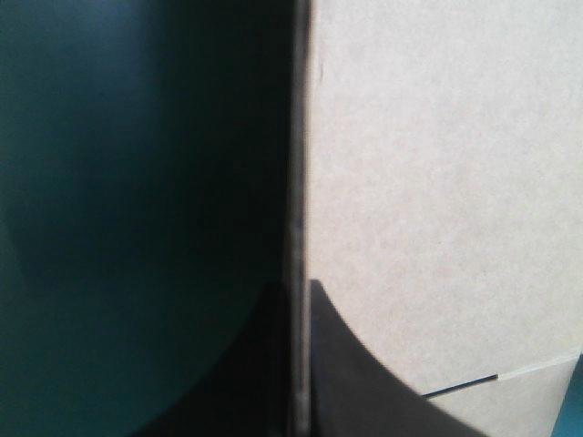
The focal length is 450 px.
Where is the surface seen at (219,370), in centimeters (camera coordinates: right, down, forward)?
(-1.2, 3.0, 7.7)

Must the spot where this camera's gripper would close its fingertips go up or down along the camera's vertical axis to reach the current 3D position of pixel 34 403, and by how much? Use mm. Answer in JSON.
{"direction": "down", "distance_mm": 32}

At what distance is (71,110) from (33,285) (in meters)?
0.051

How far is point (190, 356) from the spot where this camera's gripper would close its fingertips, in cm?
5.4

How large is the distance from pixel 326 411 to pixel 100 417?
116mm

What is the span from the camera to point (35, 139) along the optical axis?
11.7 cm

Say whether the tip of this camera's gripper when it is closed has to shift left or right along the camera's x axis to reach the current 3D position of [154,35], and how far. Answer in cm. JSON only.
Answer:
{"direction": "left", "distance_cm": 3.7}

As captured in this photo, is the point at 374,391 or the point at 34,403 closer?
the point at 374,391

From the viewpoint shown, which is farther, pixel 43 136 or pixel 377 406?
pixel 43 136

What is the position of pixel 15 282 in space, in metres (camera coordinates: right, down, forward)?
(-0.076, 0.024, 0.126)

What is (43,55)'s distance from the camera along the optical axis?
0.367 feet

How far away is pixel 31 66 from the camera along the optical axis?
0.367ft

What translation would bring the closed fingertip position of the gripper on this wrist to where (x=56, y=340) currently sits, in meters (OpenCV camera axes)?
(-0.070, 0.011, 0.015)

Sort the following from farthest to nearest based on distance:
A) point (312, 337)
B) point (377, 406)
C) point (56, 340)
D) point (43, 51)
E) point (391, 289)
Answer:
point (391, 289), point (56, 340), point (43, 51), point (312, 337), point (377, 406)

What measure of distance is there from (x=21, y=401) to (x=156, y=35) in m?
0.116

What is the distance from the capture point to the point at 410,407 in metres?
0.064

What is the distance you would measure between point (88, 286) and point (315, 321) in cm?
7.6

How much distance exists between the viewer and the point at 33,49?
0.111m

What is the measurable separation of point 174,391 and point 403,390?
0.110m

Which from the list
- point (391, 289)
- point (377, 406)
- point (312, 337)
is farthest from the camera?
point (391, 289)

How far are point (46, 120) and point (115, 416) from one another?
0.323 feet

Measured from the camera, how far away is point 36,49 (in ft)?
0.364

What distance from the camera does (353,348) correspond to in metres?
0.083

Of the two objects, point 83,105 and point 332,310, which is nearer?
point 332,310

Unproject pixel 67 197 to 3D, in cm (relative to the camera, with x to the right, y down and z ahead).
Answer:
(-6.0, 0.0, 12.4)

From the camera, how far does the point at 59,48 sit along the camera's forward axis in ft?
0.370

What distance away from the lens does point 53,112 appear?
116 mm
